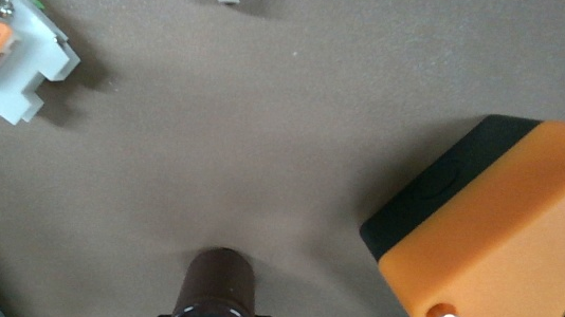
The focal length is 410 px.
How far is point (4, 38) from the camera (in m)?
0.13
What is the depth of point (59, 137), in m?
0.16
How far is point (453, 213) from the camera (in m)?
0.12
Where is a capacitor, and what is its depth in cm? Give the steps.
Pixel: (212, 314)
Opposite edges: (172, 313), (254, 313)
Size in the image = 254 − 172 = 82 px
Physical size ≈ 2.7 cm
Distance from the camera = focal length × physical size / size in the image = 410 × 2.7 / 82 = 13.5 cm
